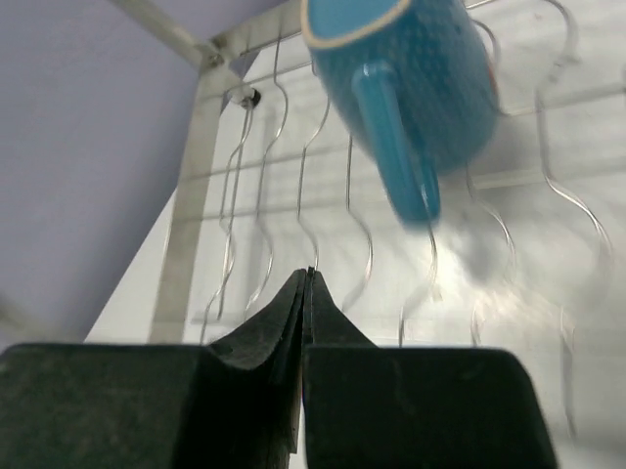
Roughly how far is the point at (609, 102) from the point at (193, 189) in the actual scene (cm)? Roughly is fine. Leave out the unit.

30

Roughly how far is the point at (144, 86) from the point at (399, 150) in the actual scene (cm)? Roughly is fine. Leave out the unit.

35

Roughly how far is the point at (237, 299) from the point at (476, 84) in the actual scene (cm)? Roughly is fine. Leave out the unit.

26

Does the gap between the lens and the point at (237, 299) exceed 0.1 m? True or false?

true

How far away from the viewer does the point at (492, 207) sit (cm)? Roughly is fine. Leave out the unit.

25

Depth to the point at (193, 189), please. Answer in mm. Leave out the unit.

330

